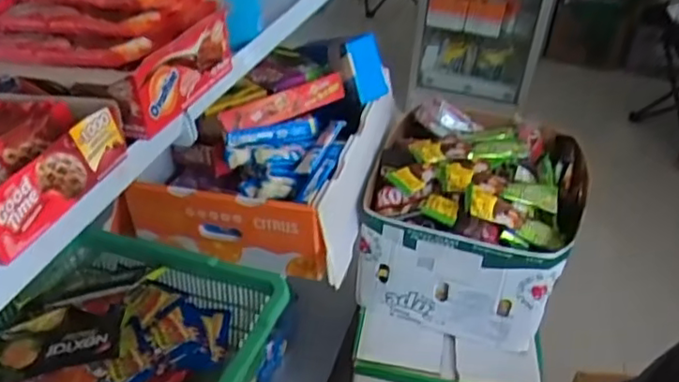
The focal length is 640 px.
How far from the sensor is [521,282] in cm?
97.9

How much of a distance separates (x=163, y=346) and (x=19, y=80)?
1.214 feet

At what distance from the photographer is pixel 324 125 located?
42.41 inches

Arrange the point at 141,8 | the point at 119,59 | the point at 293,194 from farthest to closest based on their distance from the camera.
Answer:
the point at 293,194 → the point at 141,8 → the point at 119,59

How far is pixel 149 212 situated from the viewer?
94.9 cm

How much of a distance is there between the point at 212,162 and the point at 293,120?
0.175 m

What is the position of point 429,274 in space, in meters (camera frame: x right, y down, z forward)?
(0.143, 0.134, 1.016)

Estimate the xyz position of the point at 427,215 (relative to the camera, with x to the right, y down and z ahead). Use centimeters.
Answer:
(14.0, 4.0, 101.9)

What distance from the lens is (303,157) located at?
979 millimetres

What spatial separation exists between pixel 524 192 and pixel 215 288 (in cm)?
53.5

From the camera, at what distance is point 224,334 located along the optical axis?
2.763 ft

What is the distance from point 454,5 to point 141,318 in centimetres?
203.1

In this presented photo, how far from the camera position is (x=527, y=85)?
256.8 cm

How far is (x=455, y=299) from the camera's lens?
103.1cm

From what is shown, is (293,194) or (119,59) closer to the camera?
(119,59)

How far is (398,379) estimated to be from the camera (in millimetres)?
1015

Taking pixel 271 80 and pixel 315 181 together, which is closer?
pixel 315 181

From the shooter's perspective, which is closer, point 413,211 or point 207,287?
point 207,287

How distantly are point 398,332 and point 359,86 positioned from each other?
45.1 centimetres

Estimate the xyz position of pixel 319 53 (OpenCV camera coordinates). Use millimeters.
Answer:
(-36, -245, 1136)

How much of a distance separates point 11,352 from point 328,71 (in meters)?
0.659

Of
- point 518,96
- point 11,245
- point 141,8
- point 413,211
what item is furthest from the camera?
point 518,96

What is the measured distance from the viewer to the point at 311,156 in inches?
38.55
